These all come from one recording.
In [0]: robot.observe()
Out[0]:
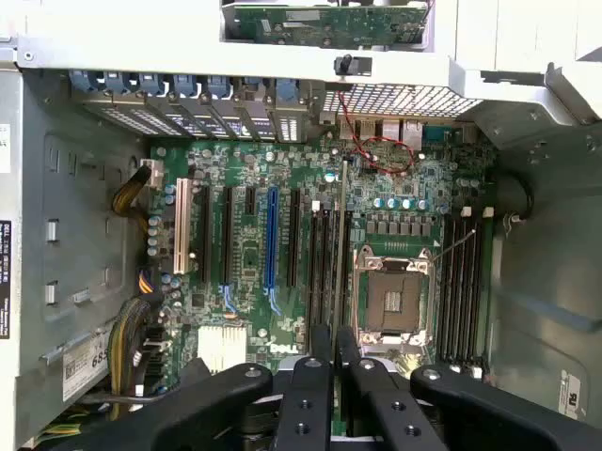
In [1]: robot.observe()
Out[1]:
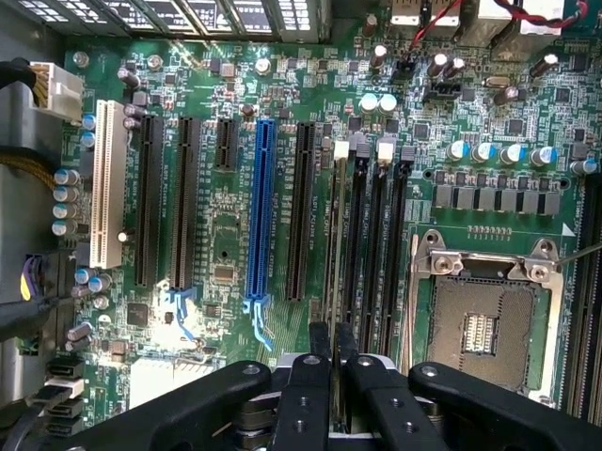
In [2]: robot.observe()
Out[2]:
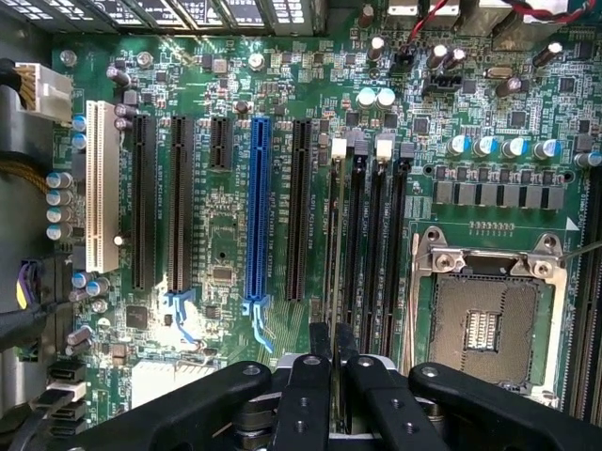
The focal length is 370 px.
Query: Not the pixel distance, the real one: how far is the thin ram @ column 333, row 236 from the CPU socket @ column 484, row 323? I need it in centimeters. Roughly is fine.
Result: 9
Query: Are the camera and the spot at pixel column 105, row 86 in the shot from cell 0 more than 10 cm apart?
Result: Yes
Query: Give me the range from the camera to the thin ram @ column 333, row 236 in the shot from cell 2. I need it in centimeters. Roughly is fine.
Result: 19
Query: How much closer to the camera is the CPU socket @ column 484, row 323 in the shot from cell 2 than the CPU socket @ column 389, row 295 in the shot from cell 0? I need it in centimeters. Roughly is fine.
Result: 16
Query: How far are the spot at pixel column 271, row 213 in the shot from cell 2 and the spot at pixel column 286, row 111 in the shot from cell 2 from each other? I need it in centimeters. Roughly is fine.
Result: 5
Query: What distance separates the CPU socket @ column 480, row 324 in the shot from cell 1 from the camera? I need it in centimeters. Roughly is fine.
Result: 19
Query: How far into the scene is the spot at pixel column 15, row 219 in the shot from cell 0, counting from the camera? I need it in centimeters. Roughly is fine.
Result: 20
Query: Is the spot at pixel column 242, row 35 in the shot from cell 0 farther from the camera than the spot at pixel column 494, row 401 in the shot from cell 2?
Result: Yes
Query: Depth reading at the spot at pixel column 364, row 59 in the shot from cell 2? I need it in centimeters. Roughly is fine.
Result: 18
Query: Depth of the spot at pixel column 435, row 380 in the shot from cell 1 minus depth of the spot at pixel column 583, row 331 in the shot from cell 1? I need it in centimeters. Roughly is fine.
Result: -8
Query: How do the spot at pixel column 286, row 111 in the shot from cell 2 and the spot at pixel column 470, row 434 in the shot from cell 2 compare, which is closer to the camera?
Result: spot at pixel column 470, row 434 in the shot from cell 2
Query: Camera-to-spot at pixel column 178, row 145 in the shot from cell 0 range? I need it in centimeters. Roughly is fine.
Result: 34
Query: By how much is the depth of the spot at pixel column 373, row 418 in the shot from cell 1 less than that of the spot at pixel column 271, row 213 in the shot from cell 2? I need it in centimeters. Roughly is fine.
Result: 11
